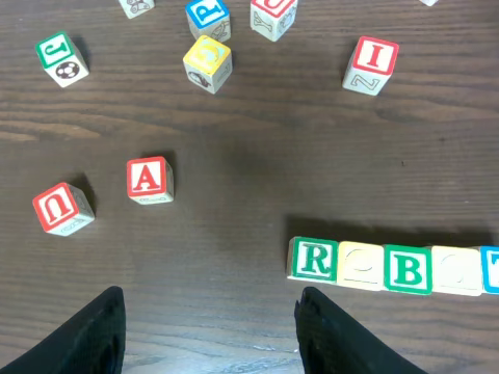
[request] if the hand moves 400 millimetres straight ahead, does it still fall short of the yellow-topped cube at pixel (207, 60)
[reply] no
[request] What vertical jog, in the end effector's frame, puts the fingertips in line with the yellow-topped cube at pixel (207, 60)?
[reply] up 44 millimetres
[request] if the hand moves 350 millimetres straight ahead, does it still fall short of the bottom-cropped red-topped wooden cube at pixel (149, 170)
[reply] no
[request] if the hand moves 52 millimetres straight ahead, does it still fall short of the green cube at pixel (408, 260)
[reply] yes
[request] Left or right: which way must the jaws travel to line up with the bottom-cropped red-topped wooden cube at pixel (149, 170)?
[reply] left
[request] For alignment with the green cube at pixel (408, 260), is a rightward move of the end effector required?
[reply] yes
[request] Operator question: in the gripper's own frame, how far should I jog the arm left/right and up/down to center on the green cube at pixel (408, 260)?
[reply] right 134 millimetres / down 71 millimetres
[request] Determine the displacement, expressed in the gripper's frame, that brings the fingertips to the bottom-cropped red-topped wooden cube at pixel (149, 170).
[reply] left 45 millimetres / down 30 millimetres / forward 167 millimetres
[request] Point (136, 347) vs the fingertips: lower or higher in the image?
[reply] lower
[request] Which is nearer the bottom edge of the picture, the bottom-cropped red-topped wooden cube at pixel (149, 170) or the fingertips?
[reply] the fingertips
